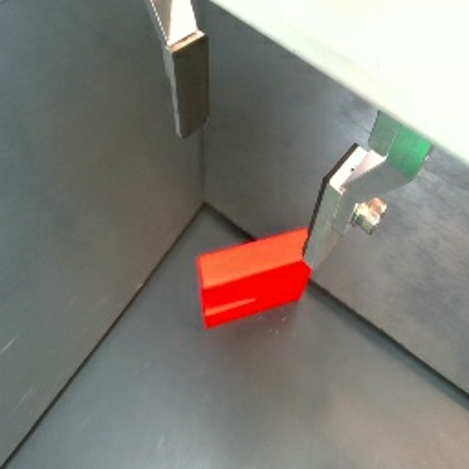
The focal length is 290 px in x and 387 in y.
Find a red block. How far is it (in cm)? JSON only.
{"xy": [237, 283], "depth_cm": 23.8}
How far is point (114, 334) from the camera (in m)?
0.273
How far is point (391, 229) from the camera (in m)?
0.268
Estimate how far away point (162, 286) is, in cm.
29.8
